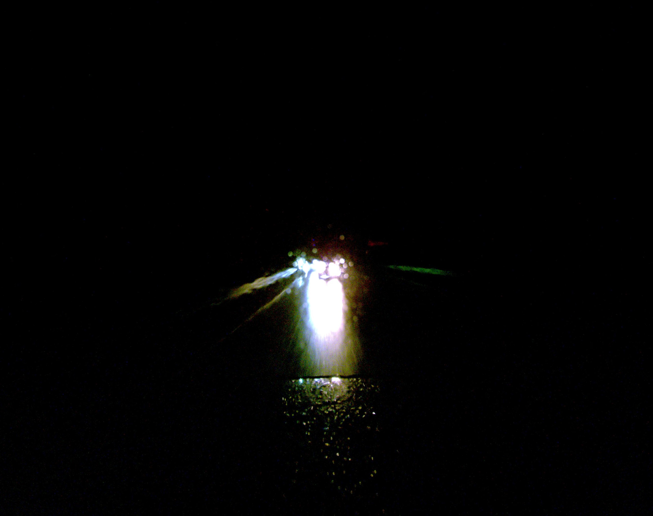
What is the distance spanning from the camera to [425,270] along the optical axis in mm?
15430

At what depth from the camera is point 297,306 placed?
8.41 m

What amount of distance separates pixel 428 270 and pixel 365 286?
460 cm

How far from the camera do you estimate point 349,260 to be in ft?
244

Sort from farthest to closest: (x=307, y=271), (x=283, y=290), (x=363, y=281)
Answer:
(x=307, y=271), (x=363, y=281), (x=283, y=290)

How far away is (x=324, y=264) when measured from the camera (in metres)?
19.4

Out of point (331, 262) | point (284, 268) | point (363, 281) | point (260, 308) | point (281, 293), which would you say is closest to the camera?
point (260, 308)

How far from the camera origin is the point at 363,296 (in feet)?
32.9

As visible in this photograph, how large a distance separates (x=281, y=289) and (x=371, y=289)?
16.1 ft

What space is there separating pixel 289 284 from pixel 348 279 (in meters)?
5.25

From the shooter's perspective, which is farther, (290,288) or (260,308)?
(290,288)

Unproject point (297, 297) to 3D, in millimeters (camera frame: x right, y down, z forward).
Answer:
(-1379, 1642, 10333)

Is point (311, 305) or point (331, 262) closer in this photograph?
point (311, 305)

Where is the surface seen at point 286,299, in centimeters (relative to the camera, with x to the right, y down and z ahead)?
(-181, 167, 994)

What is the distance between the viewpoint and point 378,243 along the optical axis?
2885 inches

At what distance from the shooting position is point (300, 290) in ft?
41.3

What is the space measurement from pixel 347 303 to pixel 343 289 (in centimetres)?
380

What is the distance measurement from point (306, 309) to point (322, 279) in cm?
1155

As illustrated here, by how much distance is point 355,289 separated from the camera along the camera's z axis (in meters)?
12.3

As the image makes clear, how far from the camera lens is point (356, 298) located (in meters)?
9.57

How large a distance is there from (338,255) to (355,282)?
475 centimetres

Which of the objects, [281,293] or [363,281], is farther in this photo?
[363,281]

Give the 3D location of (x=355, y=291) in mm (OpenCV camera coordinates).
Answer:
(1414, 1567, 11540)
